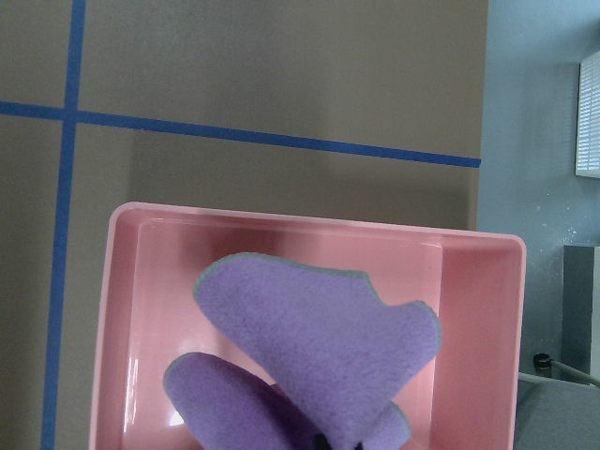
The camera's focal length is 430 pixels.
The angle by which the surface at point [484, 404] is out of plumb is 4°.
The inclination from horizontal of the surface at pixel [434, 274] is 2°.
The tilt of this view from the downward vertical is 16°.
